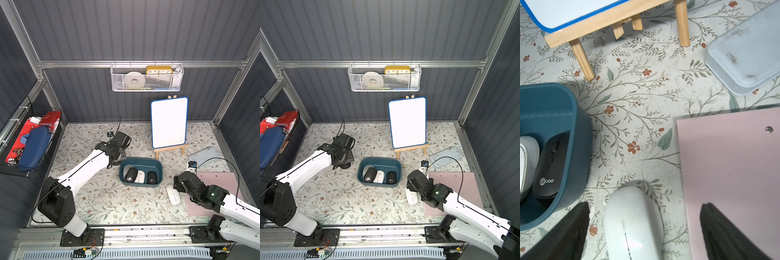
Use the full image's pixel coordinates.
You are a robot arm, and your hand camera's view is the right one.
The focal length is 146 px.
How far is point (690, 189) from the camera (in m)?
0.181
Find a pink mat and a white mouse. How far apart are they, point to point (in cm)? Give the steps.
Pink mat: pixel (771, 179), depth ~ 16.8 cm
White mouse: pixel (633, 225), depth ~ 16.3 cm
Gap in the image plane ~ 16.5 cm
Depth gap = 16.8 - 16.3 = 0.5 cm
Distance = sqrt(gap in the image plane**2 + depth gap**2) = sqrt(16.5**2 + 0.5**2) = 16.5 cm
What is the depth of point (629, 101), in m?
0.248
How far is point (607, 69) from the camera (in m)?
0.277
